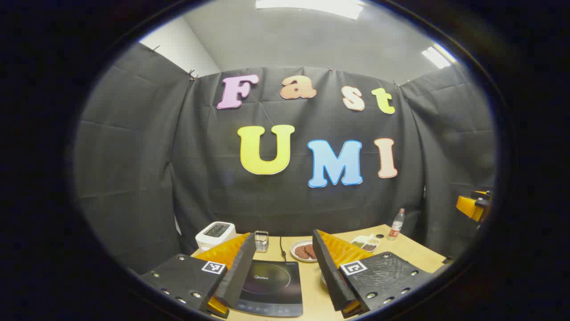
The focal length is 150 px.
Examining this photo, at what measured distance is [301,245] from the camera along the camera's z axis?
679mm

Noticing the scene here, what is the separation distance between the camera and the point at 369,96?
91.6cm

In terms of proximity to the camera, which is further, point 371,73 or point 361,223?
point 371,73

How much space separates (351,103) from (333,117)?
232 mm

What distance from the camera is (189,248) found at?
2.579ft

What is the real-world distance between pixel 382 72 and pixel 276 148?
8.735 feet

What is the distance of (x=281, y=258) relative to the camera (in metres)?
0.57

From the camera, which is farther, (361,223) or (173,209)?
(361,223)

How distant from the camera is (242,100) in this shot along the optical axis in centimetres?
87.7

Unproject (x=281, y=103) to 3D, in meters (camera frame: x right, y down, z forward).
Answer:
(-0.022, -0.459, 0.885)

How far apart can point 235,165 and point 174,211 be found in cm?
69.0

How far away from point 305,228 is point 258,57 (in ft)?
8.83

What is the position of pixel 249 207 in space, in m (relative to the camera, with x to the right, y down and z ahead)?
(-0.222, 0.319, 0.850)

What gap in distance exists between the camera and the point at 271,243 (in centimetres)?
72.9

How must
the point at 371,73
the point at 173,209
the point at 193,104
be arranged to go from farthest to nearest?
the point at 371,73, the point at 193,104, the point at 173,209

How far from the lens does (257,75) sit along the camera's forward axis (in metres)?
0.89

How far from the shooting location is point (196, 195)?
831 mm

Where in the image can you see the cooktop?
[269, 287]
